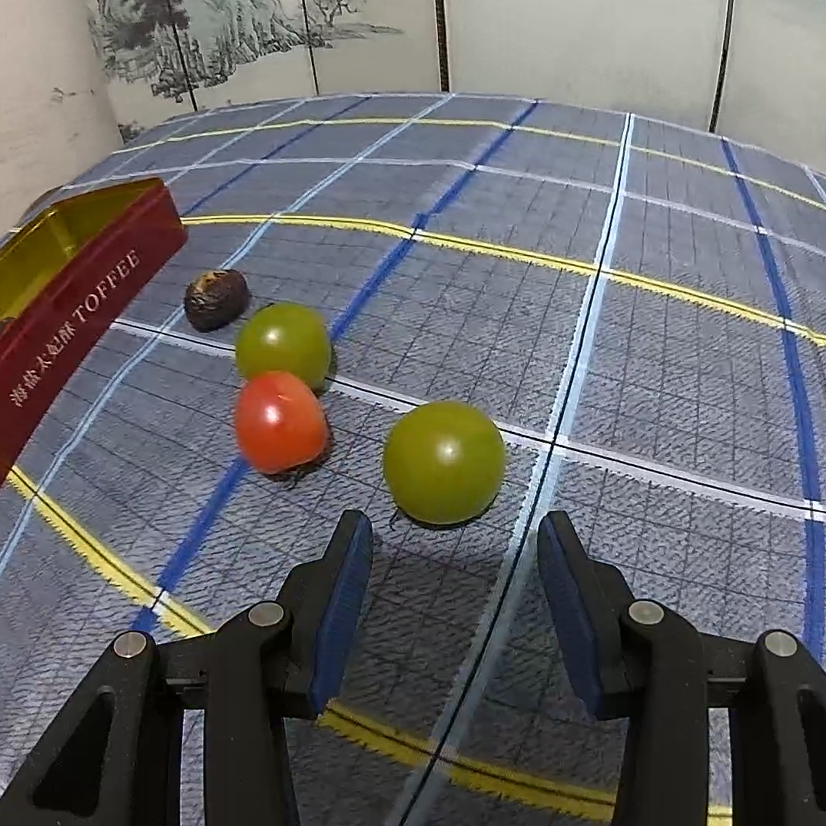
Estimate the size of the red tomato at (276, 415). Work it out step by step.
Real size ≈ 3.4 cm
Opposite edges: (261, 373), (295, 469)
Size in the image = √((295 - 261)² + (469 - 373)²) = 102 px
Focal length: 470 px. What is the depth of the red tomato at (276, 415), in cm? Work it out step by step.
Distance = focal length × real size / size in the image = 470 × 3.4 / 102 = 15.7 cm
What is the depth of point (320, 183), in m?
0.320
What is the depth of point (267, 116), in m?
0.496
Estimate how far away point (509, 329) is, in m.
0.203
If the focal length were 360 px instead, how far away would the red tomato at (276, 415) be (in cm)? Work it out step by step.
Distance = focal length × real size / size in the image = 360 × 3.4 / 102 = 12.0 cm
